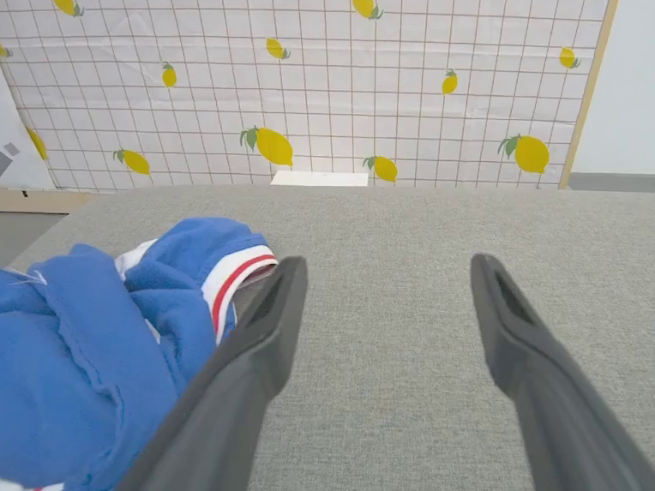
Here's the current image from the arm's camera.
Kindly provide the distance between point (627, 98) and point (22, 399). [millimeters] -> 1064 millimeters.
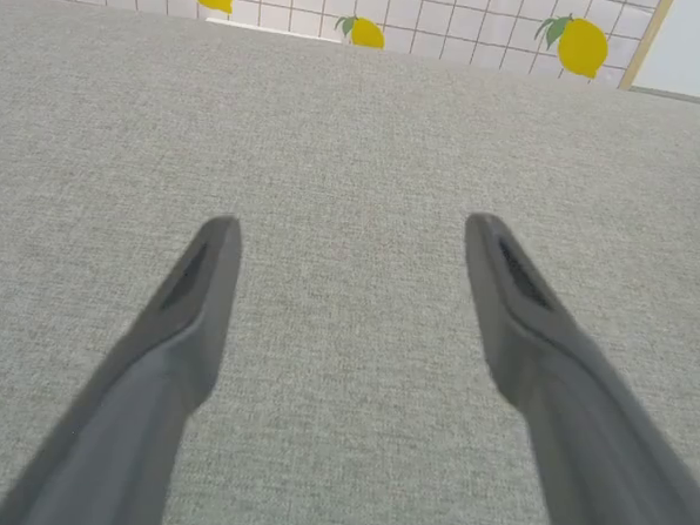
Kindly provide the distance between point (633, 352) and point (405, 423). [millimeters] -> 92 millimeters.
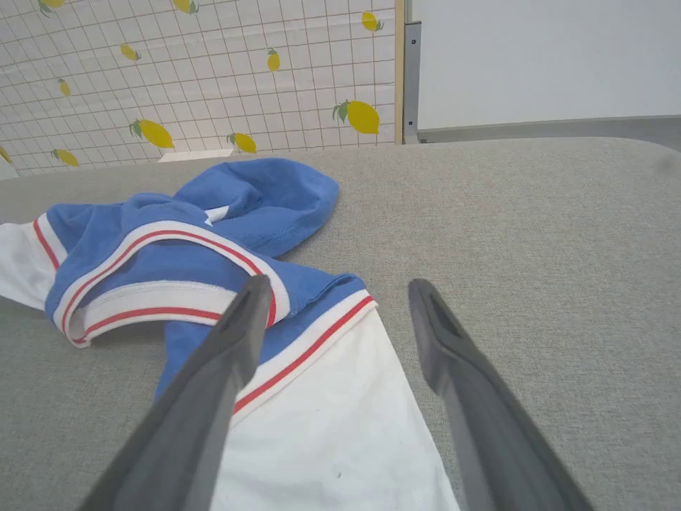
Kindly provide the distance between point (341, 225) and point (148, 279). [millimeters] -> 156 millimeters.
